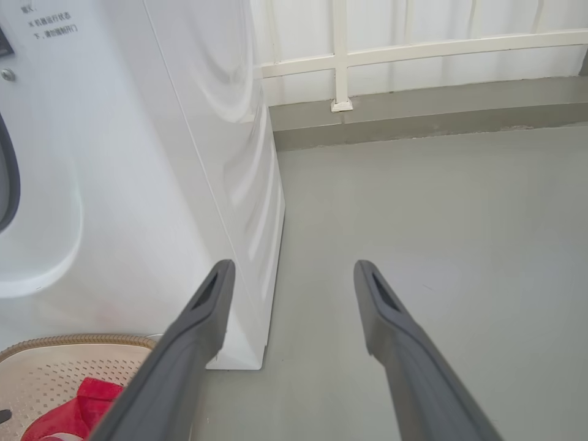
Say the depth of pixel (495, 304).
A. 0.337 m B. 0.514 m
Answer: B
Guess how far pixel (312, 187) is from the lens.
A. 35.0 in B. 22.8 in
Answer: A
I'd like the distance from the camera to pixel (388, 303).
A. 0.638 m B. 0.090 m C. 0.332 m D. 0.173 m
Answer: B
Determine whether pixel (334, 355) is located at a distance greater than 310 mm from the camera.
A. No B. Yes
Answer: B
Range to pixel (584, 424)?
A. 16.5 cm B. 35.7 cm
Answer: B
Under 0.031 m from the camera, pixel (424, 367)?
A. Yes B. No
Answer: B
